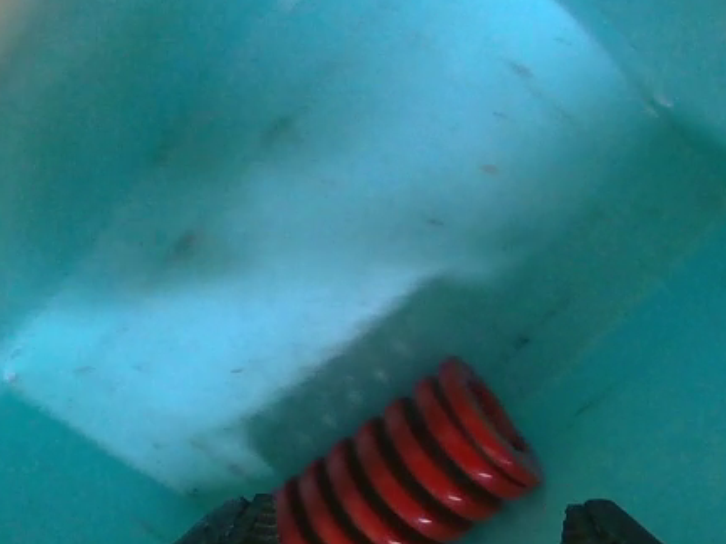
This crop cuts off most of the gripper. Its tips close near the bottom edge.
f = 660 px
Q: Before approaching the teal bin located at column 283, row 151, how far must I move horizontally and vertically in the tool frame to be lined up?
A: Left: 1.1 inches, up: 1.8 inches
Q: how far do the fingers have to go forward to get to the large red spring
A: About 0.9 inches
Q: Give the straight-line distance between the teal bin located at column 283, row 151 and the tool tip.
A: About 2.8 inches
